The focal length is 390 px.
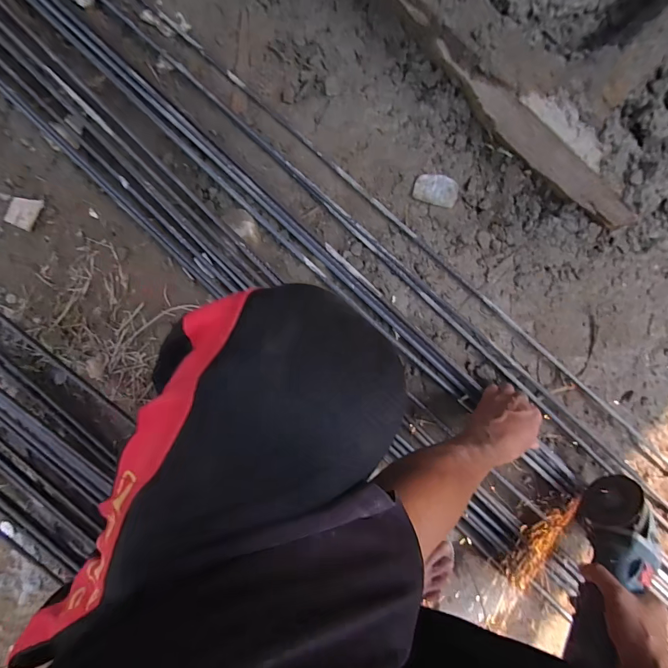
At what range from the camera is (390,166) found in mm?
631

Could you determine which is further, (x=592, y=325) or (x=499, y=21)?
(x=592, y=325)

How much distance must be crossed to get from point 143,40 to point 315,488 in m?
0.763

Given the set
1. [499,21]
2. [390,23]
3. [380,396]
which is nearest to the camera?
[380,396]

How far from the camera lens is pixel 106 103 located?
61.2cm

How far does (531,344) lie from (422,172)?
0.326 meters

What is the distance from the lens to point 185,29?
0.628 meters

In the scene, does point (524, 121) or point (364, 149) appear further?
point (364, 149)

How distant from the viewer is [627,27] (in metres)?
0.536

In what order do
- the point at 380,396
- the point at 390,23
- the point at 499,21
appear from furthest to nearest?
the point at 390,23
the point at 499,21
the point at 380,396

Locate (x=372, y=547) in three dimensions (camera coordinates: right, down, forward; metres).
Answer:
(0.022, 0.122, 0.222)

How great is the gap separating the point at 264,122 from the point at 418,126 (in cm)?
24.8

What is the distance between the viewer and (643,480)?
2.068 feet

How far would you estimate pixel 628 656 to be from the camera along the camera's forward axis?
43.4 cm

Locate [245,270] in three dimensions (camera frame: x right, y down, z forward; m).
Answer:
(-0.136, -0.098, 0.596)

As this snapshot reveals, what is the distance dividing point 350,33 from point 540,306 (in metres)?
0.531

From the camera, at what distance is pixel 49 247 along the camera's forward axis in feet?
2.042

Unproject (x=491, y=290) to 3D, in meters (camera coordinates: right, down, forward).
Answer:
(0.257, -0.072, 0.631)

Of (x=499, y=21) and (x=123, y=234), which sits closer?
(x=499, y=21)

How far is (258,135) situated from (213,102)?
92 mm

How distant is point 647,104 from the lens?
56.9 cm

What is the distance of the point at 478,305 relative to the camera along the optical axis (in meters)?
0.636

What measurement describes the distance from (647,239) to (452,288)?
0.330 m
